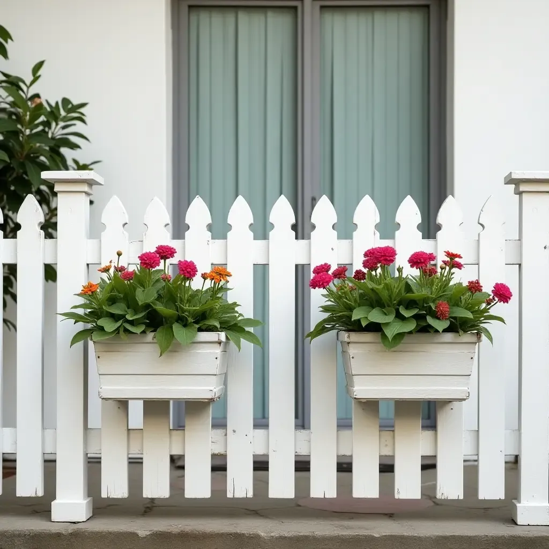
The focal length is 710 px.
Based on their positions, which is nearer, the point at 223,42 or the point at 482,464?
the point at 482,464

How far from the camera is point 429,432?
8.70 ft

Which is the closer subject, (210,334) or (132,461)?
(210,334)

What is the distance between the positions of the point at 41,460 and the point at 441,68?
3.05 metres

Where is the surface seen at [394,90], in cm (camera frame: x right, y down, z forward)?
(72, -110, 421)

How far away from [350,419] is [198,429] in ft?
5.55

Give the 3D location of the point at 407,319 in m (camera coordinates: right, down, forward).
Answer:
(0.44, 0.15, 2.33)

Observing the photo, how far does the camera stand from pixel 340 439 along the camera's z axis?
268 cm

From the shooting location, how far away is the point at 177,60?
419cm

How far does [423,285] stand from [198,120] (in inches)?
90.5

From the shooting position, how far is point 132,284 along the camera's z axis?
95.3 inches

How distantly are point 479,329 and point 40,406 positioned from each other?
1671mm

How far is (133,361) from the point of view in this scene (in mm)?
2441

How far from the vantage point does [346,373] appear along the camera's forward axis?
8.37ft

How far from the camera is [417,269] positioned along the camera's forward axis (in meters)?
2.62

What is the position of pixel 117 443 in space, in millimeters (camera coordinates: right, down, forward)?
(-594, 641, 2672)

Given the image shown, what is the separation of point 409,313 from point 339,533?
2.75ft

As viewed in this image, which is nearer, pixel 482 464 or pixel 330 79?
pixel 482 464

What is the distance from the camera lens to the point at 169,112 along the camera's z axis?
13.5ft

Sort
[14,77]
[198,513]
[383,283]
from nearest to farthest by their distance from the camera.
1. [383,283]
2. [198,513]
3. [14,77]

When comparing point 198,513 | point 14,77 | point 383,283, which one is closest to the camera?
point 383,283

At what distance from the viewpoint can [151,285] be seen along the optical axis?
2.47 meters

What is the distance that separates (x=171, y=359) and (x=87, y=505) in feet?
2.34
